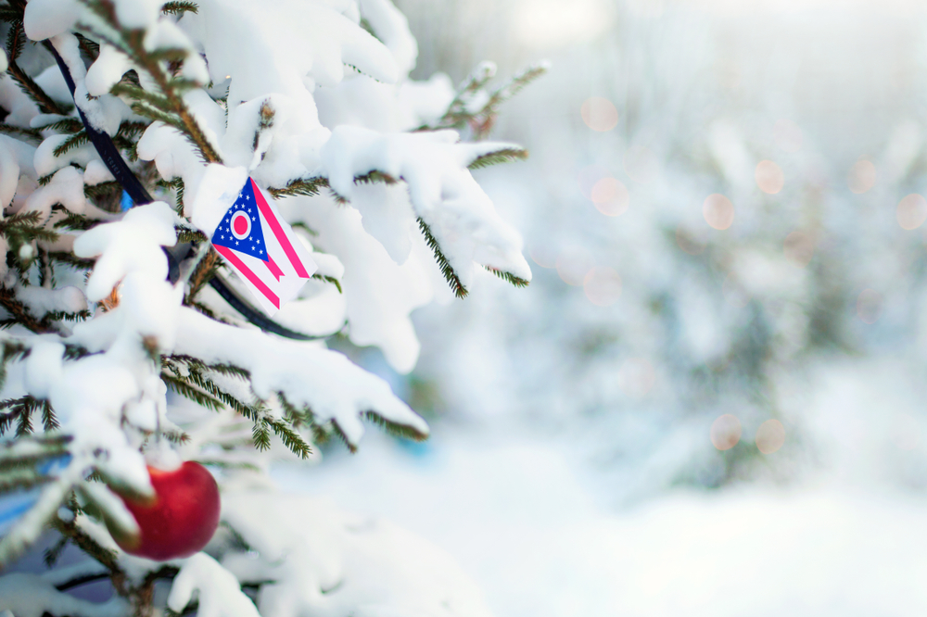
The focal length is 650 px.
**Give your best guess for how wide the round christmas ornament near 173,514 is.**
79 millimetres

**Along the viewing direction, how far away is the round christmas ornament near 173,514?**
460 millimetres

